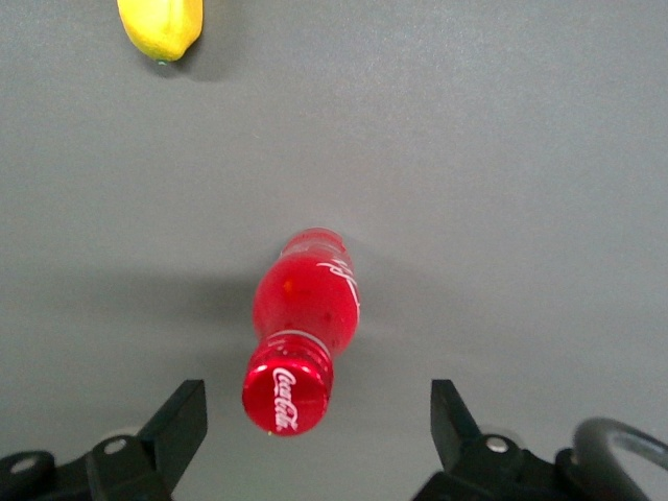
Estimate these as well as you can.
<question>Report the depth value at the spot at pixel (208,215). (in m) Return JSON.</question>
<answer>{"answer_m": 0.292}</answer>
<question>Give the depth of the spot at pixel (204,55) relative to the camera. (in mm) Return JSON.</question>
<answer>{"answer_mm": 271}</answer>
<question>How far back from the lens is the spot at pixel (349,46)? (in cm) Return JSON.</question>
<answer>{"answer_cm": 27.3}</answer>
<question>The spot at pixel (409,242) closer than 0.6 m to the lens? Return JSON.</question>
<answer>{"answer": true}</answer>
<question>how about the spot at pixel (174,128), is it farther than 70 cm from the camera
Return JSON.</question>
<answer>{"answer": false}</answer>
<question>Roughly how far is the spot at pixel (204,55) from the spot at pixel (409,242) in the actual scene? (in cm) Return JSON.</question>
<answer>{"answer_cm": 19.4}</answer>
